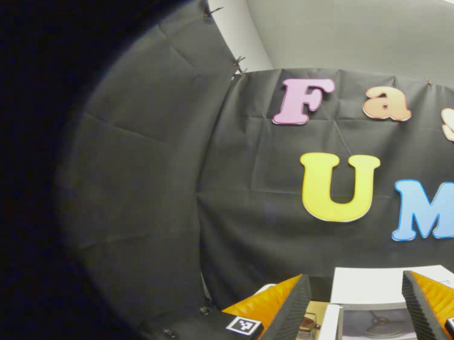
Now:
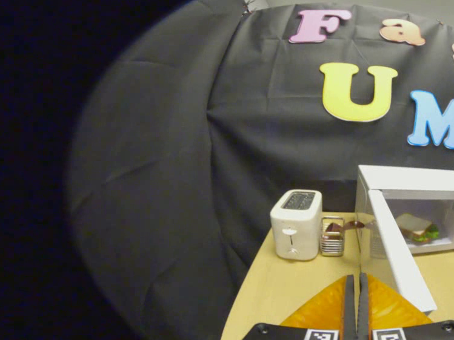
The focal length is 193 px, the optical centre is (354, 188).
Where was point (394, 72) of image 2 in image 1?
[377, 162]
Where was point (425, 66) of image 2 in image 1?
[411, 145]
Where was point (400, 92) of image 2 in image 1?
[385, 183]
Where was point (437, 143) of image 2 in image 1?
[425, 235]
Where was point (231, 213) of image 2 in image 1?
[218, 291]
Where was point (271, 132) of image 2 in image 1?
[254, 226]
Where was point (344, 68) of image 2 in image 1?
[324, 160]
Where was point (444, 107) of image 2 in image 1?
[433, 195]
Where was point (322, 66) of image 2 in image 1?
[302, 157]
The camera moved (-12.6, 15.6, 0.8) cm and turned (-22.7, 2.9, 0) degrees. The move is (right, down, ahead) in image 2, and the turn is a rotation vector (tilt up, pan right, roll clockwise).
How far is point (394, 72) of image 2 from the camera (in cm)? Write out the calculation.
Same point in image 1: (377, 162)
Lens distortion: too large to triangulate
Depth ≈ 76.8 cm
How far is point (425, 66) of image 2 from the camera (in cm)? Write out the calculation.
Same point in image 1: (411, 145)
Lens distortion: too large to triangulate
Depth ≈ 76.7 cm
